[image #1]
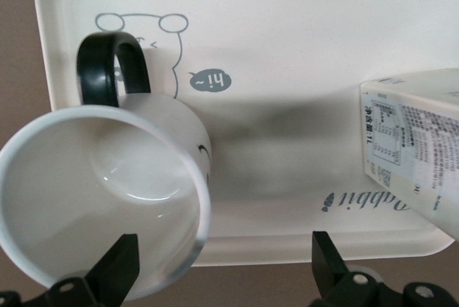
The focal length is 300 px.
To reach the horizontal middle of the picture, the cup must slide right.
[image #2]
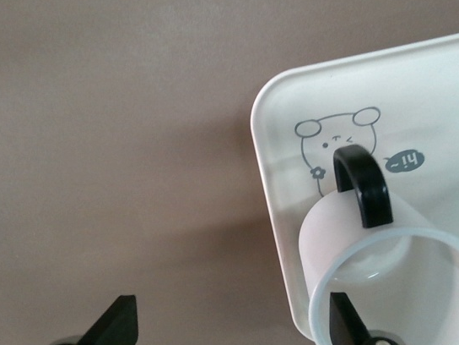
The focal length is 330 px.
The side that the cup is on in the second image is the right.
